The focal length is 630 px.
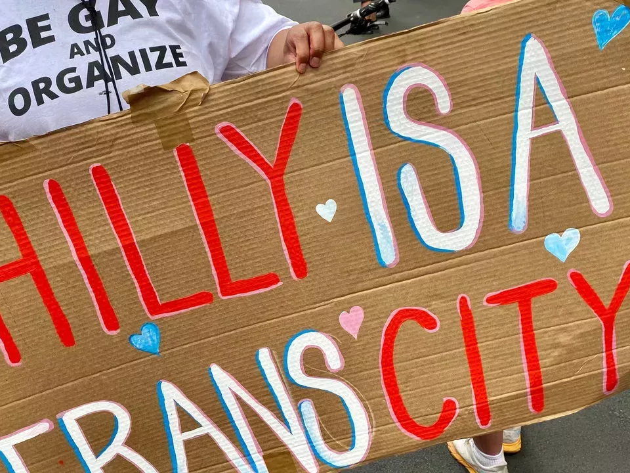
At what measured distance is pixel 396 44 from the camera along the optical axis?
0.89 meters

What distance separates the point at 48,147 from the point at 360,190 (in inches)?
17.7

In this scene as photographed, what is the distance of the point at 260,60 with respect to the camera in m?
1.13

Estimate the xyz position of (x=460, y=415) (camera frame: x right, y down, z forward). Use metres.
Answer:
(0.24, 0.30, 1.06)

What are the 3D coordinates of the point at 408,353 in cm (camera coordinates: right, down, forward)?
(15, 19, 102)

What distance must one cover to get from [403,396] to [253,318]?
0.93ft

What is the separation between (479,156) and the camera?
36.9 inches

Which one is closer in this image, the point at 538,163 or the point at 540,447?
the point at 538,163

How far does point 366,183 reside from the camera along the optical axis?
0.93m

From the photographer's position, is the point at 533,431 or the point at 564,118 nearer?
the point at 564,118

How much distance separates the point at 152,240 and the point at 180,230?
1.7 inches

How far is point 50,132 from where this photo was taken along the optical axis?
0.86 meters

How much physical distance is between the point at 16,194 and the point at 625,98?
90 cm

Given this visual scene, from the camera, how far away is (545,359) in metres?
1.04

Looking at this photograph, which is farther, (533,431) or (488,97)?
(533,431)

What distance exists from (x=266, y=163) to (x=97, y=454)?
21.6 inches

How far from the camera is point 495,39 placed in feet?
2.94

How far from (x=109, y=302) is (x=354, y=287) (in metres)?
0.37

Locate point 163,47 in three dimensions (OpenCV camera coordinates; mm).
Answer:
(-251, -311, 1027)

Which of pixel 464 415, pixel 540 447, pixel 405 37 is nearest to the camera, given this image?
pixel 405 37

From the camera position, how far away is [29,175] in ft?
2.88

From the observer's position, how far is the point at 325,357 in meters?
1.00

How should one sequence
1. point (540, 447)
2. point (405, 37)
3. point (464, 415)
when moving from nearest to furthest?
1. point (405, 37)
2. point (464, 415)
3. point (540, 447)
